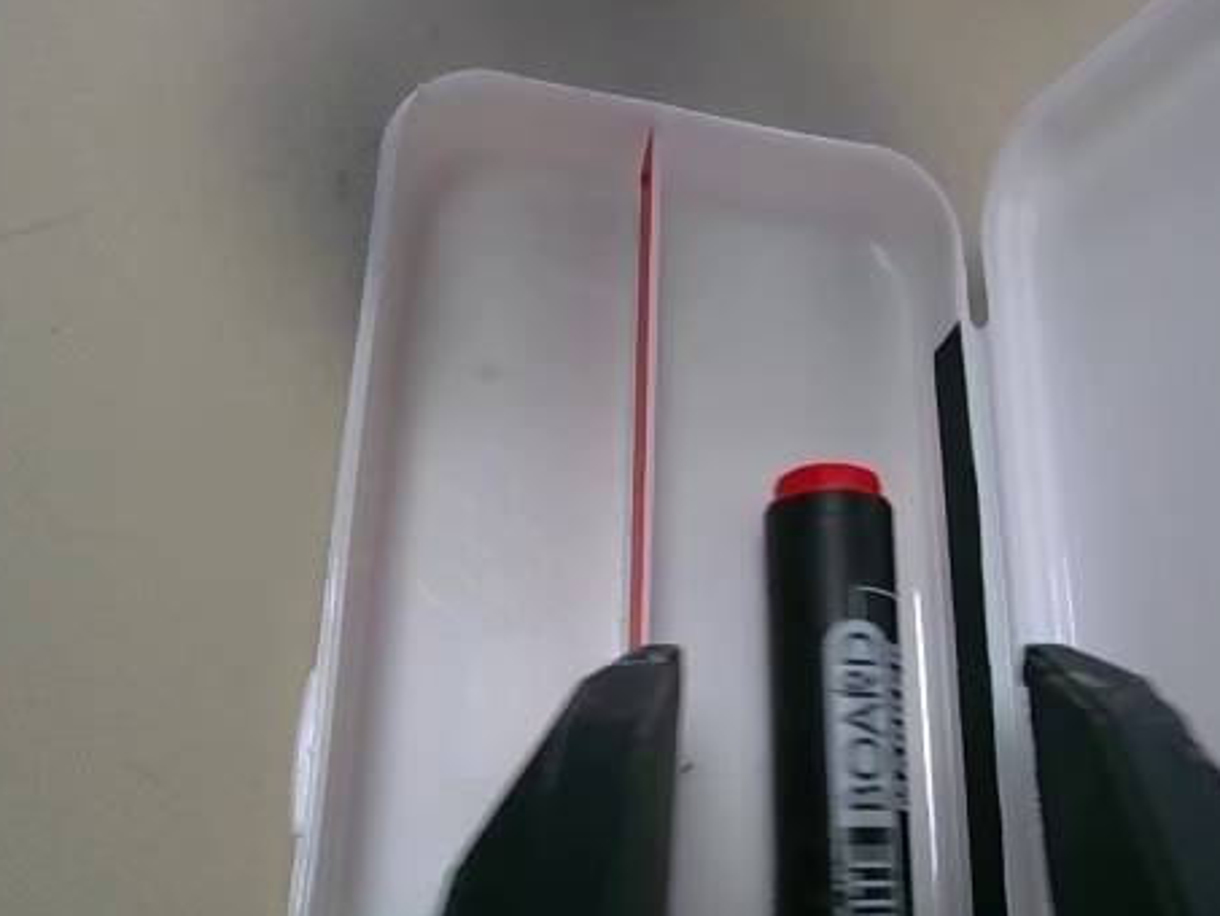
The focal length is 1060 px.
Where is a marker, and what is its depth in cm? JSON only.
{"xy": [841, 763], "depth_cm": 13.3}
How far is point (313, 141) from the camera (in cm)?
15.7
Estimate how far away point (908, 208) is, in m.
0.17
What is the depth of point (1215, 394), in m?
0.13
